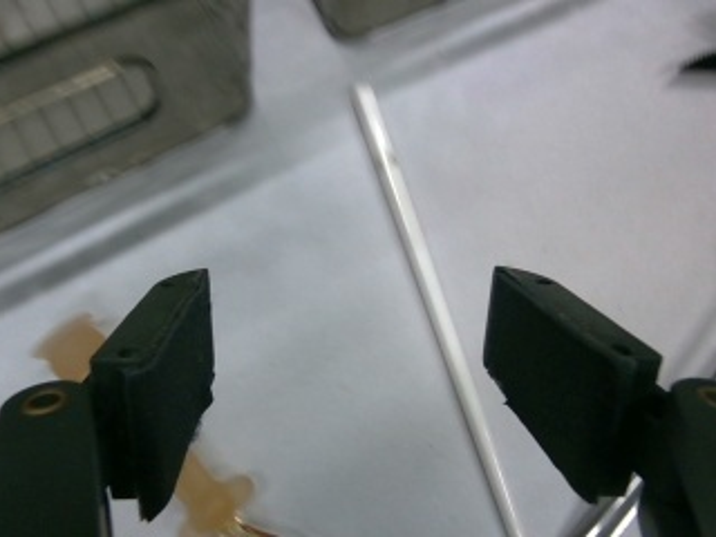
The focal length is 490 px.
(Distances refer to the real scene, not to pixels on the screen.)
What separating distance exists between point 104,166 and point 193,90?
41 mm

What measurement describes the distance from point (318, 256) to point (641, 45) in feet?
0.541

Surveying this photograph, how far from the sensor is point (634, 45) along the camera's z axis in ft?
0.703

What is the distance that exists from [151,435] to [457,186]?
0.151 m

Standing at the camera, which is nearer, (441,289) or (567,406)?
(567,406)

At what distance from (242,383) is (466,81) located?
0.145m

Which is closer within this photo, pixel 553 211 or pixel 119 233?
pixel 119 233

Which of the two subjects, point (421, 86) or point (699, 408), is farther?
point (421, 86)

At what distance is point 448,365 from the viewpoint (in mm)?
177

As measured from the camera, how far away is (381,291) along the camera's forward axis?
17.7cm

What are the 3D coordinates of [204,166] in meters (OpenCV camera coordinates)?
(-0.056, -0.037, 0.173)

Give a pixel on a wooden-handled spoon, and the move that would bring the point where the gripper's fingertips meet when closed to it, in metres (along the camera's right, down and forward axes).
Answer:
(68, 343), offset (-0.089, 0.016, 0.029)

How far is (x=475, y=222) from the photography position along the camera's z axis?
0.188 meters

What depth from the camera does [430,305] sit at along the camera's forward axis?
179 millimetres

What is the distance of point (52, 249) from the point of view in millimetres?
158

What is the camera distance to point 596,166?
0.660ft

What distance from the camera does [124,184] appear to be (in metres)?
0.166

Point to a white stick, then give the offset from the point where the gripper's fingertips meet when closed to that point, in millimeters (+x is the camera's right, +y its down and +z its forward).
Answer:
(421, 278), offset (24, -4, 67)

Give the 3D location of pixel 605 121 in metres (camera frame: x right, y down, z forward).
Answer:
(0.099, -0.059, 0.205)
